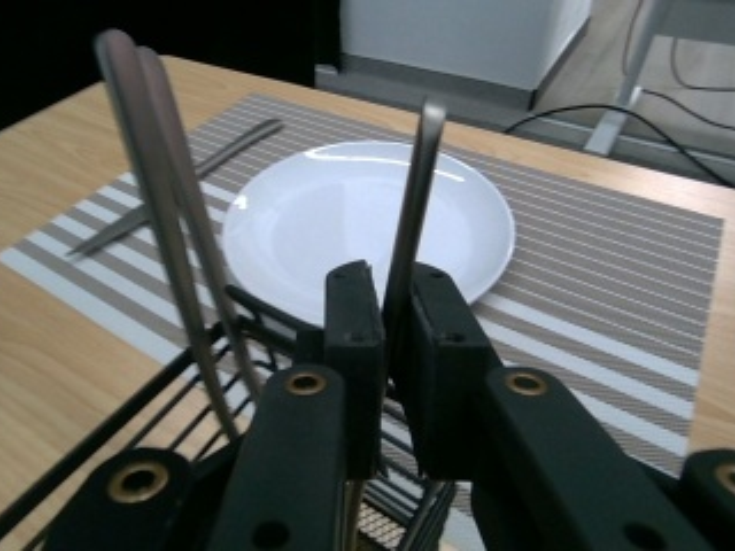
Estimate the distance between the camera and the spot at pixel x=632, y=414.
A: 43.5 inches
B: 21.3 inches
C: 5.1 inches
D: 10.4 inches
D

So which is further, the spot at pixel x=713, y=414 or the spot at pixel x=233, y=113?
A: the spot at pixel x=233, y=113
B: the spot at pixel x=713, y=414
A

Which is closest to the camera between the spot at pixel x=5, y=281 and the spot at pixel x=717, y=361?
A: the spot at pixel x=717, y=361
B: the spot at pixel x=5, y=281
A

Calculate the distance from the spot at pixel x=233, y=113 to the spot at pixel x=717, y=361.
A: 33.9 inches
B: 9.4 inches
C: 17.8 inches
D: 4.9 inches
C

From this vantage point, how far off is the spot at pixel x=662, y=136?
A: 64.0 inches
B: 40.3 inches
A

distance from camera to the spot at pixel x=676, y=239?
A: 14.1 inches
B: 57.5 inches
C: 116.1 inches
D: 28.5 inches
A

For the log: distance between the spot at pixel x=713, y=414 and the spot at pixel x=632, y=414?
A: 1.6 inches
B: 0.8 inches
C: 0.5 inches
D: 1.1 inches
A

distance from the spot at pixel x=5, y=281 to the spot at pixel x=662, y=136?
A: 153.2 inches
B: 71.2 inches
B

